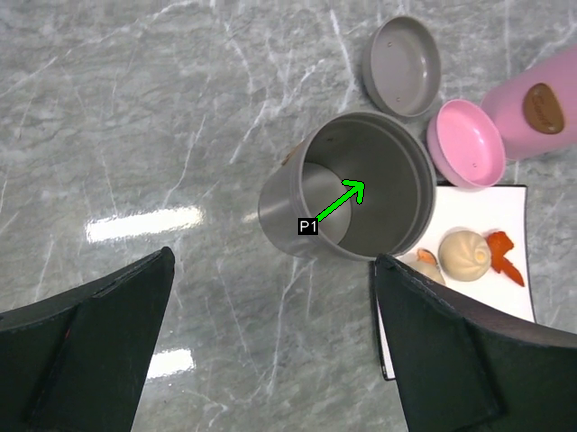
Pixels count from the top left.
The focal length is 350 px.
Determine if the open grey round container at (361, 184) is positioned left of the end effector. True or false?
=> false
